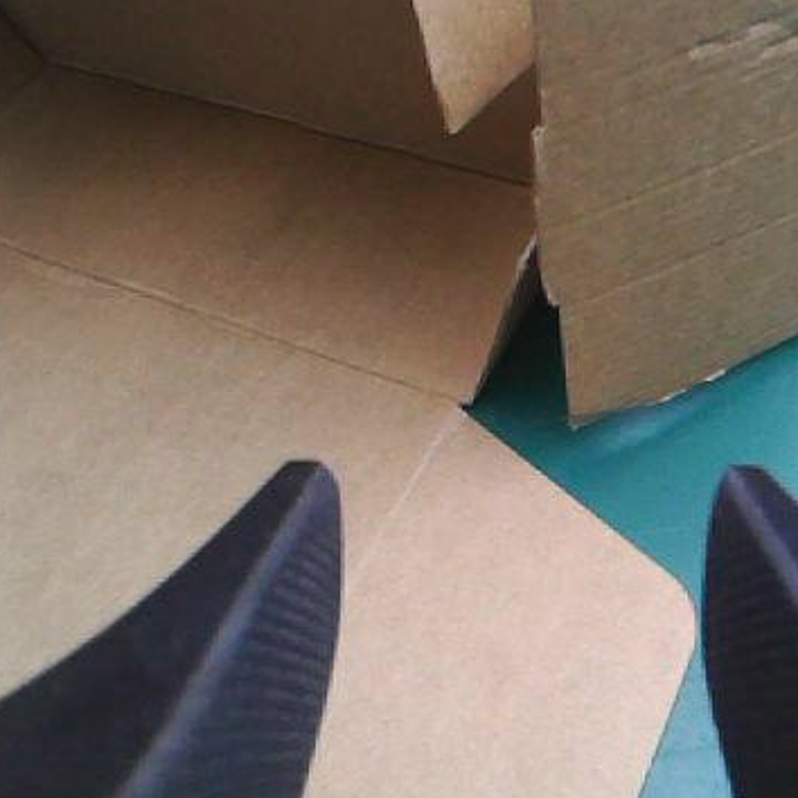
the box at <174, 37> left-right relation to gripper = left
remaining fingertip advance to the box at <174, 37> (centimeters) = 33.8
